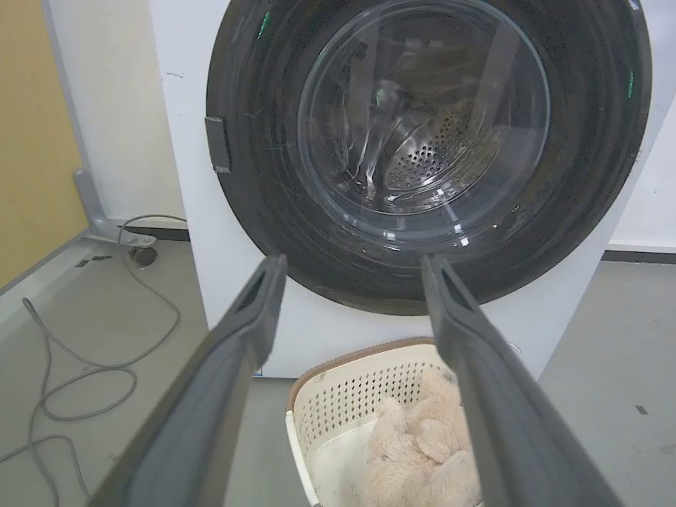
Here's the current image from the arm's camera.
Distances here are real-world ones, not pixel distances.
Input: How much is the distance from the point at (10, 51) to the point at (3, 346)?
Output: Around 26.4 inches
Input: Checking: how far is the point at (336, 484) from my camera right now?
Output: Around 21.5 inches
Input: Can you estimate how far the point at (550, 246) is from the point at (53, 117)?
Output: Around 46.8 inches
